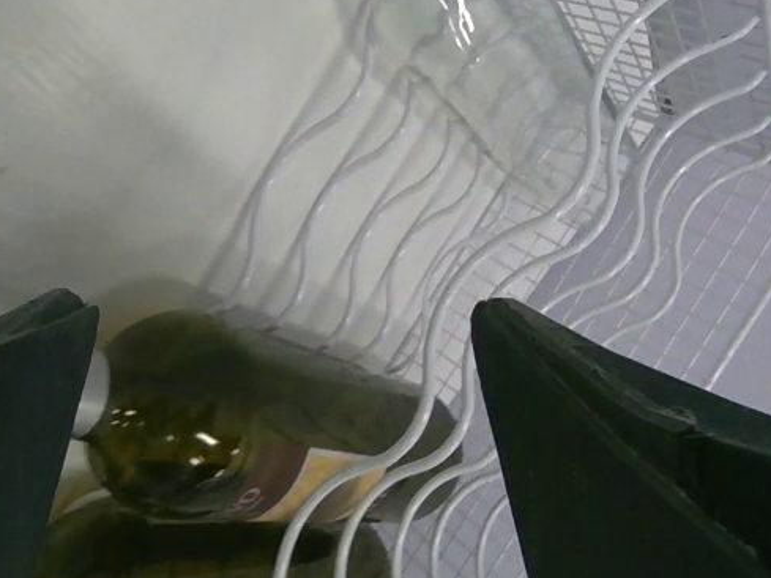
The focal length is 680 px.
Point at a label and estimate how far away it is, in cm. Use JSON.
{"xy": [295, 468], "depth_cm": 25.4}
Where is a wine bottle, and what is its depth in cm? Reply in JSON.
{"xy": [226, 418], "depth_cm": 23.5}
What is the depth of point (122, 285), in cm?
26.5
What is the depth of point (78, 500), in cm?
29.0
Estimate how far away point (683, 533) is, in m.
0.069
